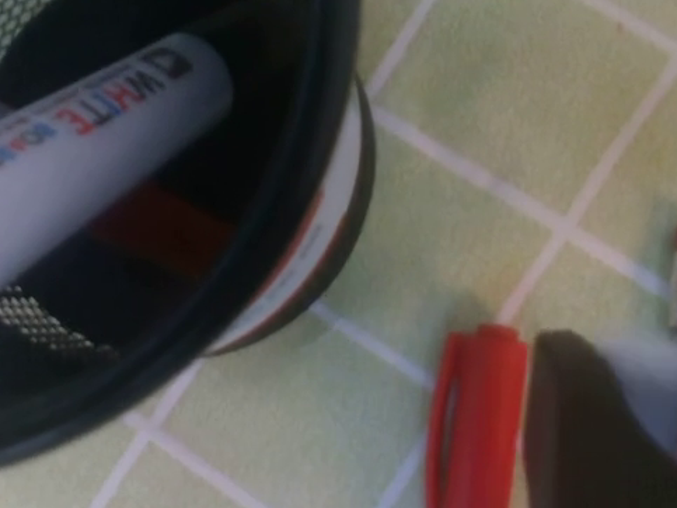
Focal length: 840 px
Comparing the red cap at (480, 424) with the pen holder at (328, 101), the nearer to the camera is the pen holder.
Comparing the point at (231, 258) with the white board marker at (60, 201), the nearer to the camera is the point at (231, 258).
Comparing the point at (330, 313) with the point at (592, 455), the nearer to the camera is the point at (592, 455).
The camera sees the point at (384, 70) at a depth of 17.6 centimetres.
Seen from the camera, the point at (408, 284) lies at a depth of 17.4 centimetres.
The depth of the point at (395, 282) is 17.4 centimetres.
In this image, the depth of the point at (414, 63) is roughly 17.6 centimetres.
